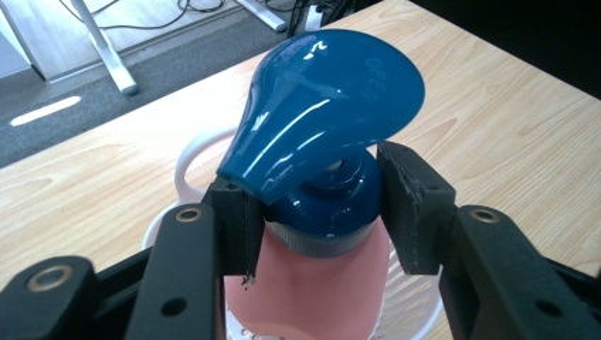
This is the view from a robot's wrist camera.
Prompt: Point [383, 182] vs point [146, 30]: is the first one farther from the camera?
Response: no

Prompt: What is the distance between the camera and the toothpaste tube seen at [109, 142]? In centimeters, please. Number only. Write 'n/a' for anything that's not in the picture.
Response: n/a

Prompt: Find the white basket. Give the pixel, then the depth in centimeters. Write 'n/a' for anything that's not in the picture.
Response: [194, 152], 12.9 centimeters

